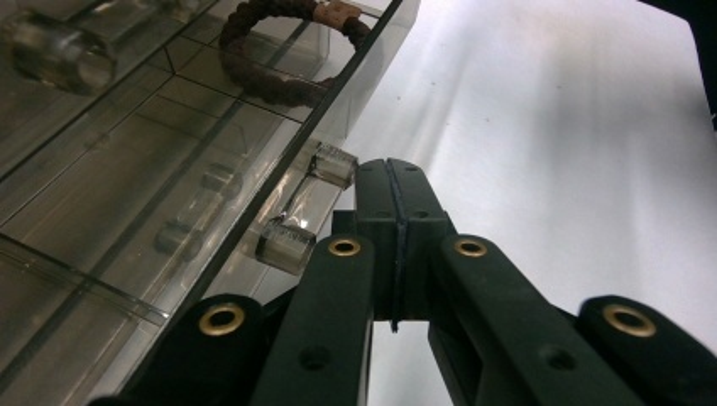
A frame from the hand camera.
Which lies at a shorter distance from the camera: pixel [310, 73] or pixel [88, 63]?
=> pixel [88, 63]
Please identify which of pixel [628, 137] and pixel [87, 251] is nearest the camera.
=> pixel [87, 251]
depth of pixel [477, 27]
I need it in m. Digits only.
=> 0.247
Any idea how far pixel [487, 234] is from pixel [310, 73], in m? Digits only.
=> 0.120
Is the camera more than 0.1 m away from pixel [487, 234]? True or false?
=> True
